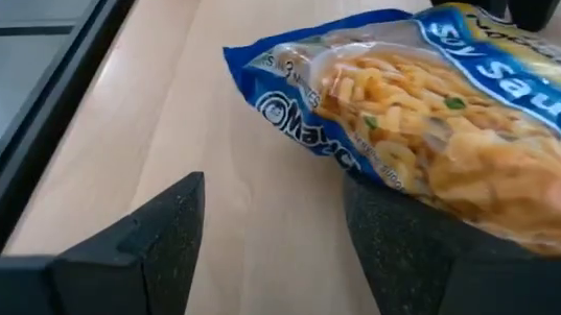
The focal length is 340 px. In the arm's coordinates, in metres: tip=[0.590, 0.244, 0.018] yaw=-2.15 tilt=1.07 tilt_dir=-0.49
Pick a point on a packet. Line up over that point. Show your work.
Packet: at (434, 101)
Going straight down, the gripper lands at: (281, 206)
Gap right in the image: about 0.041 m
Gap up in the image: about 0.004 m
Image right, in the arm's axes = (cos(yaw), sin(yaw)) = (cos(-2.15), sin(-2.15)) = (-0.547, -0.837)
Image up, in the arm's axes = (-sin(yaw), cos(yaw)) = (0.837, -0.547)
Move = gap right * image right + gap up * image up = 0.041 * (-0.547, -0.837) + 0.004 * (0.837, -0.547) = (-0.019, -0.037) m
New position = tip + move = (0.590, 0.244) + (-0.019, -0.037) = (0.571, 0.207) m
Distance to move = sqrt((-0.019)^2 + (-0.037)^2) = 0.042 m
Lined up to begin with (within 0.02 m)? 0.042 >= 0.02, so no
